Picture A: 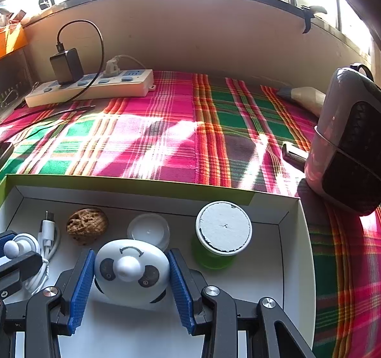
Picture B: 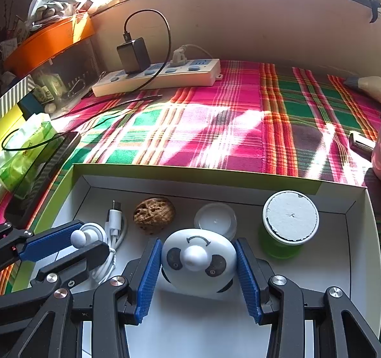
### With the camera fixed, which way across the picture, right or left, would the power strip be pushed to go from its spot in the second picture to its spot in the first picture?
left

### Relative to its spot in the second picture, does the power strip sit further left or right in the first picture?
left

